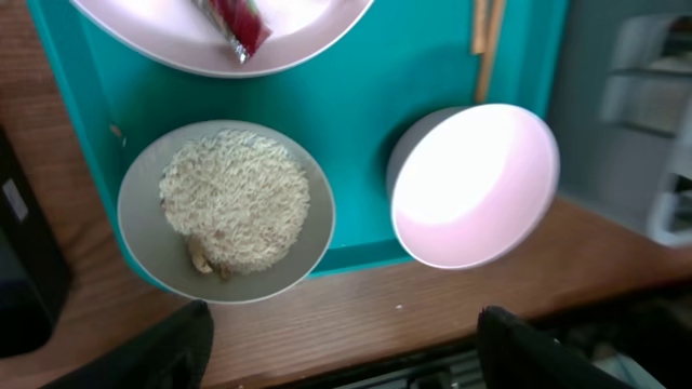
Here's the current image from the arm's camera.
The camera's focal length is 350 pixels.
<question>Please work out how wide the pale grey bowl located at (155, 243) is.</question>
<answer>0.121 metres.</answer>
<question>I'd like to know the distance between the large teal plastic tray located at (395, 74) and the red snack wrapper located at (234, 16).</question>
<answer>0.108 metres.</answer>
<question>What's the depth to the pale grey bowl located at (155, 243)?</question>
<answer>0.215 metres.</answer>
